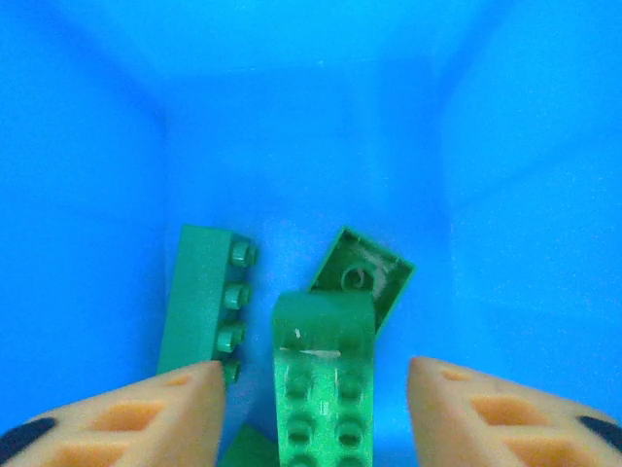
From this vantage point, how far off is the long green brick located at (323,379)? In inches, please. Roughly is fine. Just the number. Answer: 4
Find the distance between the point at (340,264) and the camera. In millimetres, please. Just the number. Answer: 153
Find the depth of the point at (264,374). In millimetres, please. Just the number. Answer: 162
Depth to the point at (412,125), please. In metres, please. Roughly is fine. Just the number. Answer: 0.17
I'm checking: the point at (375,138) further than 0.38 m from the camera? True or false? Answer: false
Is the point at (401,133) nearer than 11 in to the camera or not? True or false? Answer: true
